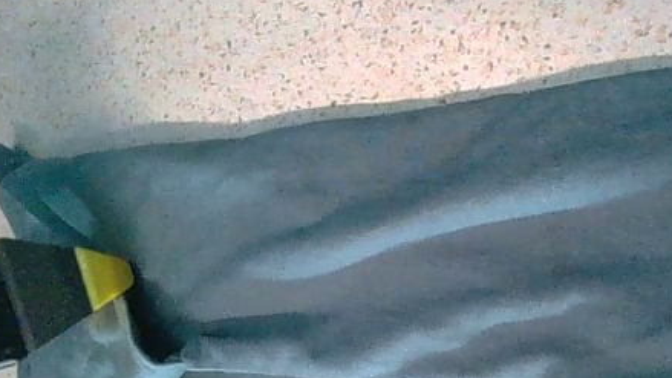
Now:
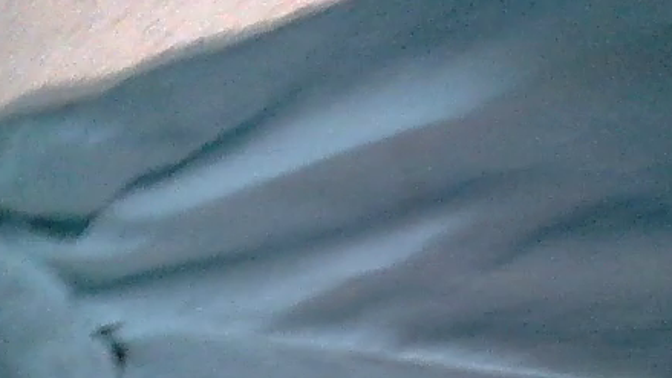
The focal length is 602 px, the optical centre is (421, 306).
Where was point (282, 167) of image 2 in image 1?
[417, 224]
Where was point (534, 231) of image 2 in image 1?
[668, 306]
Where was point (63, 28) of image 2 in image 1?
[192, 72]
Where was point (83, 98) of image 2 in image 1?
[204, 138]
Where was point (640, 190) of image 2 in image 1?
out of view
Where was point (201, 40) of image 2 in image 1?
[342, 102]
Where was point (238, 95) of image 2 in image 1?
[377, 155]
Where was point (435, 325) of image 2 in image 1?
out of view
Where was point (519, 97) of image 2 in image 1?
[665, 190]
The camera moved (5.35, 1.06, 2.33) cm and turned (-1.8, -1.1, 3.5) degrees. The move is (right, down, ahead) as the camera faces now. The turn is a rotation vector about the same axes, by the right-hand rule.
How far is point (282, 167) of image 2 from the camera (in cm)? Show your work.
In image 1: (417, 224)
Lens distortion: small
With the camera's turn undone = (417, 224) rotated by (1.8, 1.1, -3.5) degrees = (423, 205)
Parallax in x = 423 - 282 = 141 px
Pixels from centre = 423 - 421 = 2 px
Depth = (focal length * move right - pixels from centre * move ahead) / parallax = (602 * 5.35 - 2 * 2.33) / 141 = (3220.7 - 4.66) / 141 = 3216.04 / 141 = 22.8 cm
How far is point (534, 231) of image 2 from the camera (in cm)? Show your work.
In image 1: (668, 306)
Lens distortion: small
With the camera's turn undone = (668, 306) rotated by (1.8, 1.1, -3.5) degrees = (681, 271)
Parallax in x = 681 - 534 = 147 px
Pixels from centre = 681 - 421 = 260 px
Depth = (focal length * move right - pixels from centre * move ahead) / parallax = (602 * 5.35 - 260 * 2.33) / 147 = (3220.7 - 605.8) / 147 = 2614.9 / 147 = 17.8 cm
